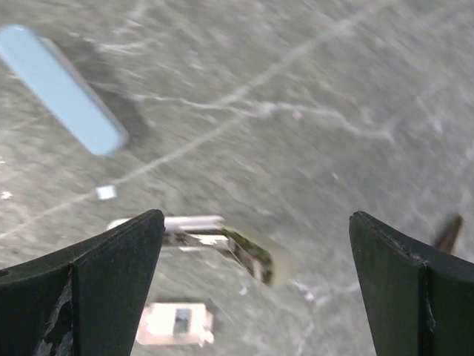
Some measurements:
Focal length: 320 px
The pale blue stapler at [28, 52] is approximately 3.3 cm in width.
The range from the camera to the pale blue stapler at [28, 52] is 21.8 cm.
